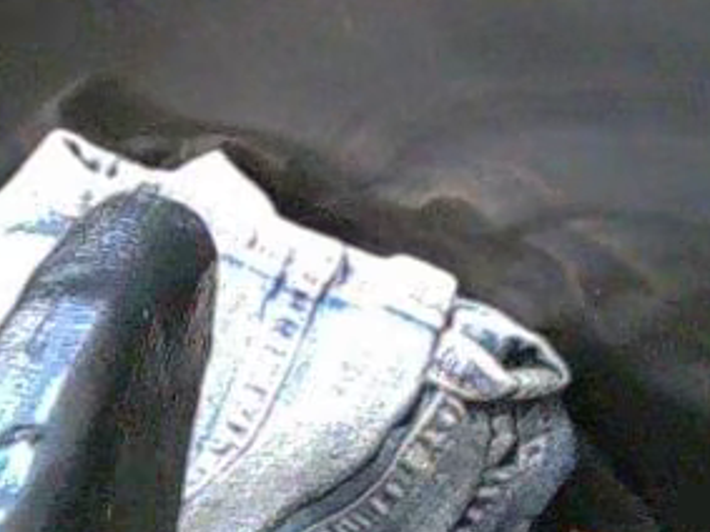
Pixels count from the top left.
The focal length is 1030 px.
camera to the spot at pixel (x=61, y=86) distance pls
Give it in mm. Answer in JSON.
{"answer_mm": 290}
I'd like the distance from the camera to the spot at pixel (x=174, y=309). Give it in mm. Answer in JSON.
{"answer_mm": 85}
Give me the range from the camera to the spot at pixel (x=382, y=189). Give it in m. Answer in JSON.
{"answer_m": 0.317}
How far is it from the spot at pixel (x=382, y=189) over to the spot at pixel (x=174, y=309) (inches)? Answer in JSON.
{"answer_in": 9.2}
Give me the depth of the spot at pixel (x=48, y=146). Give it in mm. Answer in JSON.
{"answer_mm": 297}
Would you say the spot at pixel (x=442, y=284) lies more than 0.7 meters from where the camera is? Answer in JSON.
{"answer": false}
